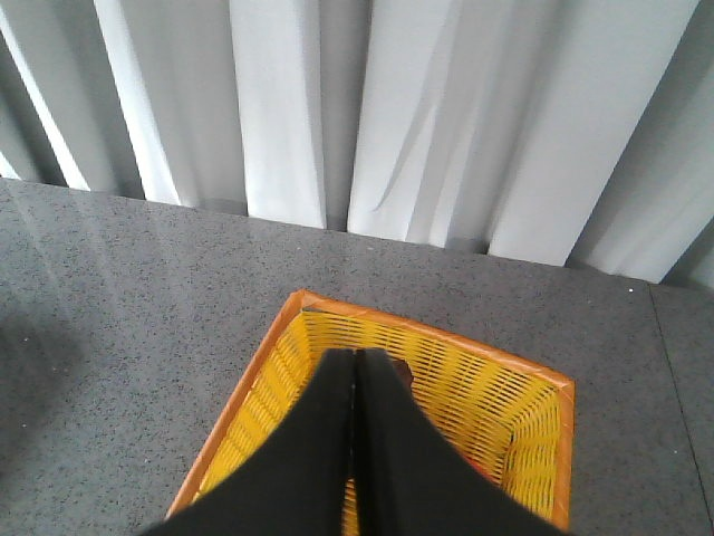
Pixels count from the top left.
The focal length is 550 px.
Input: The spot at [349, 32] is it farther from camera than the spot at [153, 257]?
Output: No
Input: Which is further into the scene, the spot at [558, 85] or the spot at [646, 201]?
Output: The spot at [646, 201]
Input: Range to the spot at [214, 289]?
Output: About 24.7 inches
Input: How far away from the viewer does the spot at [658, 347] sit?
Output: About 24.6 inches
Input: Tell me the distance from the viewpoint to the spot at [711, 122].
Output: About 20.2 inches
